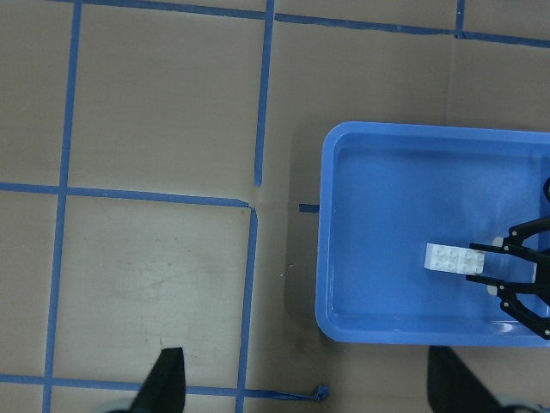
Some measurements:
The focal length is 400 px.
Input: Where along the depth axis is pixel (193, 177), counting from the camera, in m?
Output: 0.512 m
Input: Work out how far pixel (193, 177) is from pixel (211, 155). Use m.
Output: 0.037 m
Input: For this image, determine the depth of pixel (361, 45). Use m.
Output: 0.519 m
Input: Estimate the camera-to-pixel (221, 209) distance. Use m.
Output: 0.512 m
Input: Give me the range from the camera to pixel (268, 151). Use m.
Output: 0.515 m
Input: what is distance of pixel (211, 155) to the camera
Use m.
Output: 0.512 m
